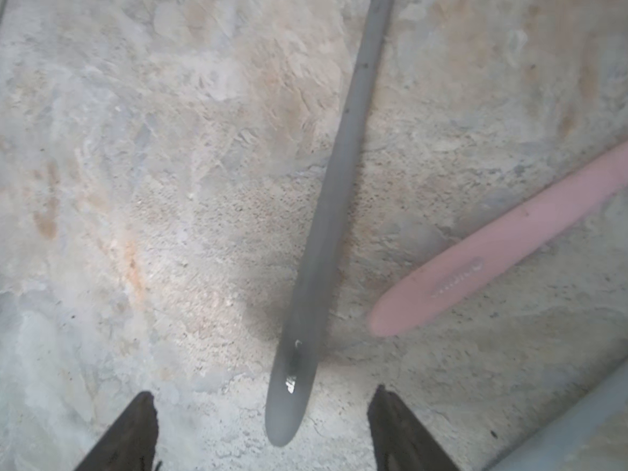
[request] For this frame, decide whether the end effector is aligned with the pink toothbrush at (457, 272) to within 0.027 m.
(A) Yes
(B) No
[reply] B
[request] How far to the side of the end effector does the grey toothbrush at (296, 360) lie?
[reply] 0.011 m right
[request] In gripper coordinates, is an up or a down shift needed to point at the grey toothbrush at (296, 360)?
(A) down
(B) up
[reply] A
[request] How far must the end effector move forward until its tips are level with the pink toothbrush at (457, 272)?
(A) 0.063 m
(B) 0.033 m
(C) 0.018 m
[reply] B
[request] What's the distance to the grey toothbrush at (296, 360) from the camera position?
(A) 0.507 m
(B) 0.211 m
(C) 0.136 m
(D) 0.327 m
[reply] C
